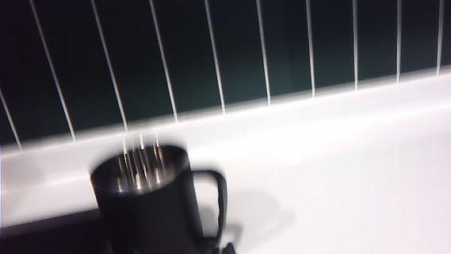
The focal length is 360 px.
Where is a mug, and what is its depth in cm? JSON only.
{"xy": [161, 219], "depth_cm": 30.3}
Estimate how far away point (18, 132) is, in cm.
53.3
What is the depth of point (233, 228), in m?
0.396
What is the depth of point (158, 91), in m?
0.552
